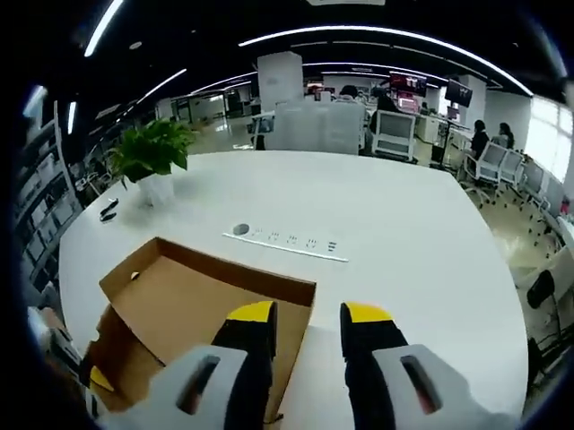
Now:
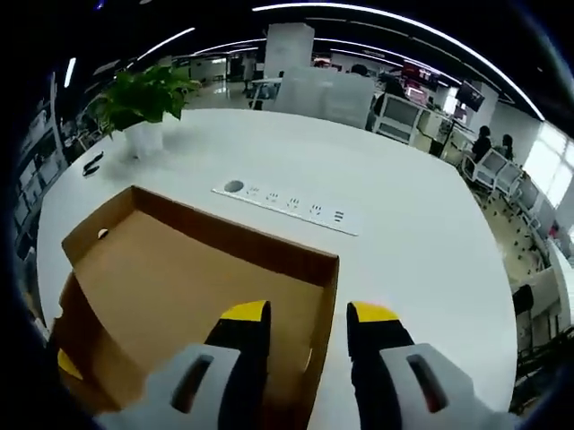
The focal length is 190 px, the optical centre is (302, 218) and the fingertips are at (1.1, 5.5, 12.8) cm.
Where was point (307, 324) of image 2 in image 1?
[297, 342]
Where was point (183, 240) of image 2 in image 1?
[200, 278]
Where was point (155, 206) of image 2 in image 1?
[176, 253]
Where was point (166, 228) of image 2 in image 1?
[186, 269]
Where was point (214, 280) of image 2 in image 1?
[227, 308]
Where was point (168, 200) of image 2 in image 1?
[186, 248]
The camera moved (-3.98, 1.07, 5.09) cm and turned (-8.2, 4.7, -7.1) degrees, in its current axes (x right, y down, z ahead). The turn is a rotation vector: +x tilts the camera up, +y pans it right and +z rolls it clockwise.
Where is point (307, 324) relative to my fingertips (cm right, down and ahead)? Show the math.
Same point in image 1: (297, 342)
Lens distortion: too large to triangulate
Depth ≈ 14.1 cm
Right of the camera ≈ 0.4 cm
Down from the camera ≈ 8.9 cm
Offset = (right, down, depth) − fingertips = (0.4, 8.9, 14.1) − (1.1, 5.5, 12.8) = (-0.7, 3.4, 1.3) cm
Between the fingers? no
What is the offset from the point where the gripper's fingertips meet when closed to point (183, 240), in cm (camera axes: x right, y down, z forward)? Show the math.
Same point in image 1: (200, 278)
Lens distortion: too large to triangulate
Depth ≈ 18.8 cm
Right of the camera ≈ -13.9 cm
Down from the camera ≈ 2.6 cm
Offset = (right, down, depth) − fingertips = (-13.9, 2.6, 18.8) − (1.1, 5.5, 12.8) = (-15.0, -2.9, 6.0) cm
Between the fingers? no
